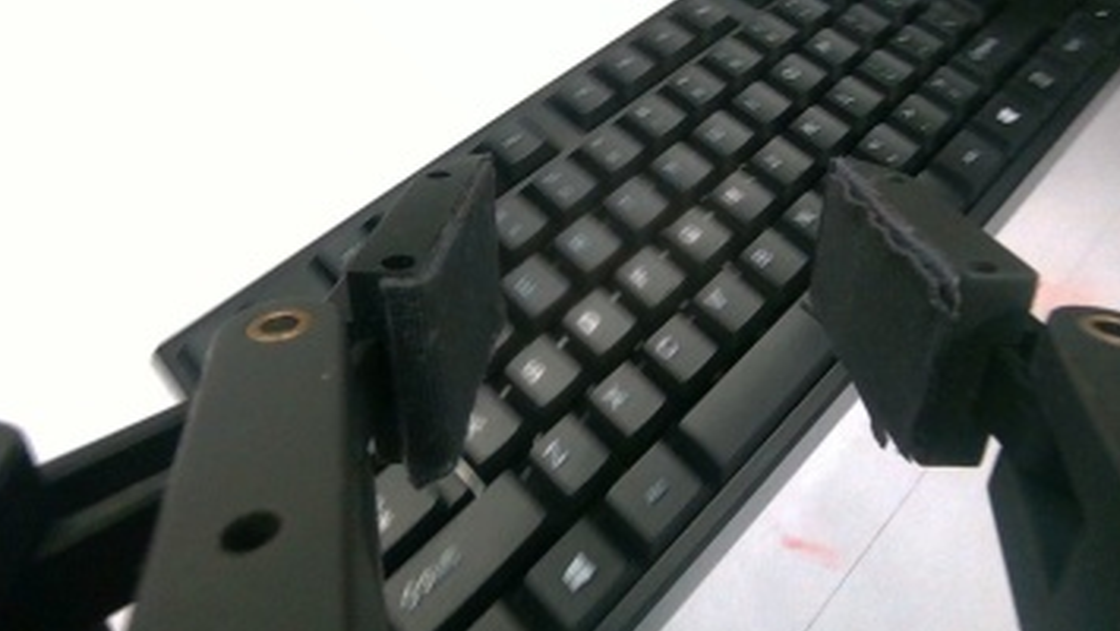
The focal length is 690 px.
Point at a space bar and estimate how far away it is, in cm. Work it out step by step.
Location: (768, 380)
Endpoints: (732, 368), (781, 417)
Size in the image = sqrt((781 - 732)**2 + (417 - 368)**2) = 69 px
Actual size ~ 1.6 cm
Depth = focal length * actual size / size in the image = 690 * 1.6 / 69 = 16.0 cm
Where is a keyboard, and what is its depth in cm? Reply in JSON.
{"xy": [856, 45], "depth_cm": 22.9}
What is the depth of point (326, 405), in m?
0.063
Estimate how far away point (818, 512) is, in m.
0.168
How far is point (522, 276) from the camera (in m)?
0.178
